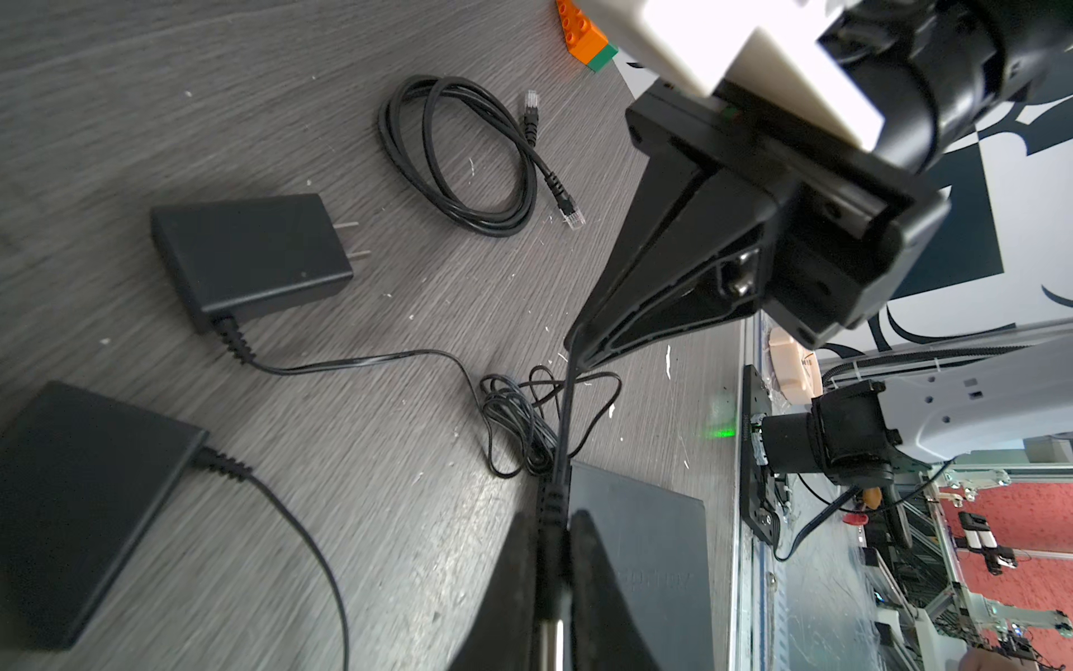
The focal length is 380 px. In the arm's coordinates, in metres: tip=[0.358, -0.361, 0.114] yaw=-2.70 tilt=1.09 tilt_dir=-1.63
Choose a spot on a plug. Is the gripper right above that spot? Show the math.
Plug: at (548, 580)
Going straight down, the gripper lands at: (389, 526)
Gap right in the picture ≈ -0.013 m (as if seen from straight overhead; perspective puts the point's pixel right of the landing spot)
Gap up in the picture ≈ -0.006 m
Picture right, in the arm's axes = (cos(yaw), sin(yaw)) = (cos(-2.70), sin(-2.70)) = (-0.904, -0.427)
Picture up, in the arm's axes = (-sin(yaw), cos(yaw)) = (0.427, -0.904)
Move = gap right × picture right + gap up × picture up = -0.013 × (-0.904, -0.427) + (-0.006) × (0.427, -0.904) = (0.009, 0.011) m
Goal = tip + move = (0.358, -0.361) + (0.009, 0.011) = (0.367, -0.350) m
Length of the move = √(0.009² + 0.011²) = 0.014 m
Lined up (within 0.02 m)? 0.014 < 0.02, so yes
